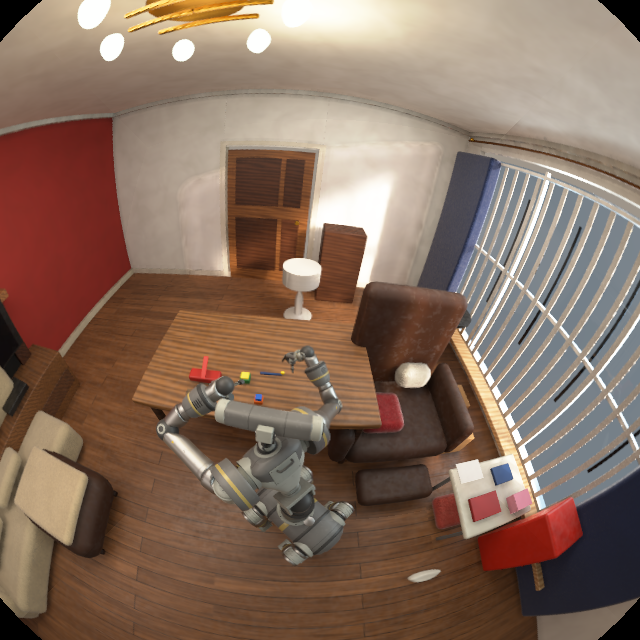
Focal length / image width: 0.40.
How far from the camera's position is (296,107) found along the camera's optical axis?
7.801ft

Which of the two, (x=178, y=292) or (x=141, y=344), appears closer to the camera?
(x=141, y=344)

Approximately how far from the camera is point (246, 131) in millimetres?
2538

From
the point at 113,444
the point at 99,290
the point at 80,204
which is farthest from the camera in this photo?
the point at 99,290

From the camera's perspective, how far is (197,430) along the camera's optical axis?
1.894 m

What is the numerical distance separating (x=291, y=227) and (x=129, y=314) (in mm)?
2607

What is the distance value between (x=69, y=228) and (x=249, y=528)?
3834 mm

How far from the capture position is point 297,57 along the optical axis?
45.80 inches

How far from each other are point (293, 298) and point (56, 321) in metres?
3.354

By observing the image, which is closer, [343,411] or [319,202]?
[343,411]

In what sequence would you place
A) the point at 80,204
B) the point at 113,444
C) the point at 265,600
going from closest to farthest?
the point at 265,600
the point at 113,444
the point at 80,204

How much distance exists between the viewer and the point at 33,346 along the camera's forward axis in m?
1.488

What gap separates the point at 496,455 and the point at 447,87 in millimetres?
3356

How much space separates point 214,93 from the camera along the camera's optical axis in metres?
2.107

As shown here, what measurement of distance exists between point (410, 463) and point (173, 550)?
6.691 ft

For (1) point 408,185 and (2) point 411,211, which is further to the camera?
(2) point 411,211

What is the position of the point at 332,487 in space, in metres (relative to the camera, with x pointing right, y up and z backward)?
(0.097, -1.301, -1.690)

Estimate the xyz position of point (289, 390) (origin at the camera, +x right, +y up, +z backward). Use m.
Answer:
(-0.179, -0.414, -1.454)

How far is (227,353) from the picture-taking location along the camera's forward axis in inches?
63.30

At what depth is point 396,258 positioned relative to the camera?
377.1 cm

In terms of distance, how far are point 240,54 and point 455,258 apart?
312.8 cm

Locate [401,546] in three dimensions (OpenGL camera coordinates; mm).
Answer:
(608, -1690, -1306)

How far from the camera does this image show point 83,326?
2479 mm
